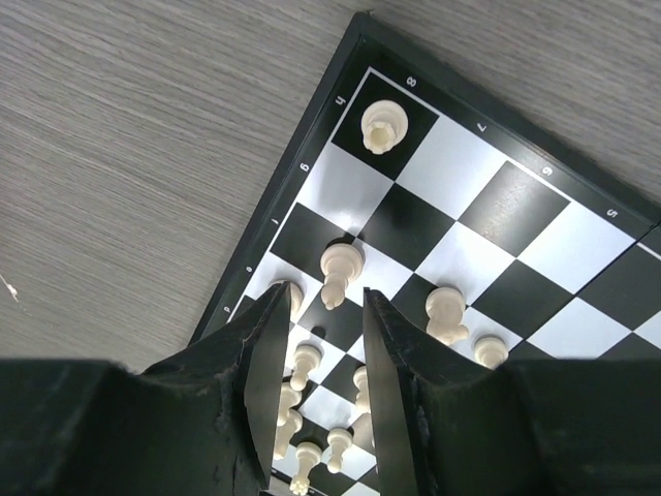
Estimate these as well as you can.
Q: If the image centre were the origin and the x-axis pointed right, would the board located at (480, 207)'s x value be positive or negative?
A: Positive
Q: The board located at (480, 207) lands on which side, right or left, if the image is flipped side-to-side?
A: Left
